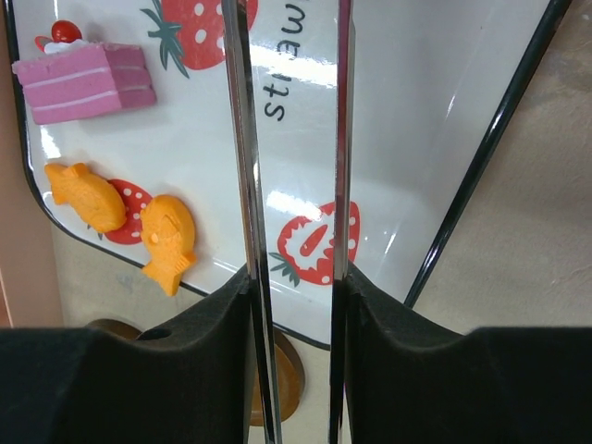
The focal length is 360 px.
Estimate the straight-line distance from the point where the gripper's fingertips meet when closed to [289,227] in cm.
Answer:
6.7

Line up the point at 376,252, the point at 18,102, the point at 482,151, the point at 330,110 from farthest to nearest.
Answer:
the point at 18,102
the point at 376,252
the point at 330,110
the point at 482,151

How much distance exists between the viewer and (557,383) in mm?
31

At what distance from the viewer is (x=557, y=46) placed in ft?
0.478

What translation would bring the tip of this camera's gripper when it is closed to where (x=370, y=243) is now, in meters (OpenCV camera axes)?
(0.039, -0.006, 0.053)

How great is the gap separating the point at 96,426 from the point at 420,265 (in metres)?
0.170

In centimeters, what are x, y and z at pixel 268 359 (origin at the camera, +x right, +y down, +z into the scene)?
(-1.0, 4.2, 11.4)

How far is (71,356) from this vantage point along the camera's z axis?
0.033m

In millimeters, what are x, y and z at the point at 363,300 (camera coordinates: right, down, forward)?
(16, 20, 97)

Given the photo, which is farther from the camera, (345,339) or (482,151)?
(482,151)

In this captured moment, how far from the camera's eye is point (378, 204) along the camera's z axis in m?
0.191

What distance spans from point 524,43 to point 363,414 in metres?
0.145

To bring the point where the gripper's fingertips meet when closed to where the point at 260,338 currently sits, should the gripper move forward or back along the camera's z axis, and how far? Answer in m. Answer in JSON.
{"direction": "back", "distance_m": 0.037}

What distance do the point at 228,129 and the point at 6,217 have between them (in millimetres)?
177

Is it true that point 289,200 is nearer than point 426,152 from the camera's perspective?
No

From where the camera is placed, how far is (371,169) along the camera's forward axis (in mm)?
185

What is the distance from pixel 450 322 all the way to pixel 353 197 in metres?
0.094

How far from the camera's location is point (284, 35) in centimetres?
17.3

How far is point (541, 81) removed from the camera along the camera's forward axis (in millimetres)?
152

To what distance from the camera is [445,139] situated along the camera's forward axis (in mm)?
167

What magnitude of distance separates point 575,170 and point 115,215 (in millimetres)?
256

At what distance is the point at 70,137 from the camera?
0.238m

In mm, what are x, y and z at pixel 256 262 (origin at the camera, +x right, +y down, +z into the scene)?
(-15, 12, 124)

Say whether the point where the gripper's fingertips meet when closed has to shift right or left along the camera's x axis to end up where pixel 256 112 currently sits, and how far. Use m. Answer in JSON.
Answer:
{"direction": "left", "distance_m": 0.023}

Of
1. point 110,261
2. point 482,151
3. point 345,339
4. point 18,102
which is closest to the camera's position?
point 345,339

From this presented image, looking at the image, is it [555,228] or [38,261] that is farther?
[38,261]

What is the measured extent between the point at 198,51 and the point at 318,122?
0.074 m
